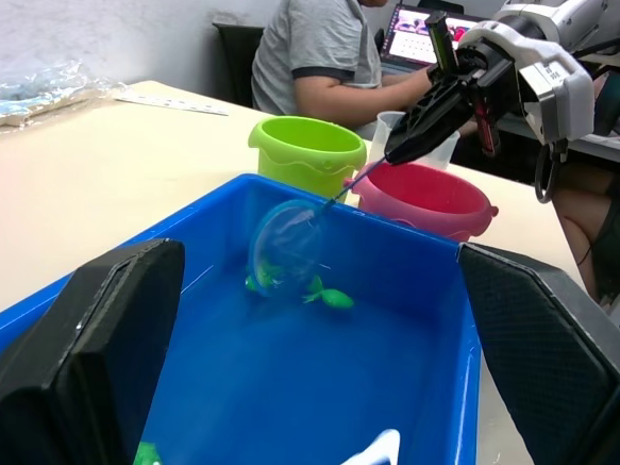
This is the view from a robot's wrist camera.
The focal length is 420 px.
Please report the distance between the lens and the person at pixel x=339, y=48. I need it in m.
0.852 meters.
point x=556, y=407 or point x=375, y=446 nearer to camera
Point x=556, y=407.
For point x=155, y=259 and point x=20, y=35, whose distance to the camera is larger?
Point x=20, y=35.
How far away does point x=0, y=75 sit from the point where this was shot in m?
0.550 meters.
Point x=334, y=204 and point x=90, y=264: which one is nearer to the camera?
Point x=90, y=264.
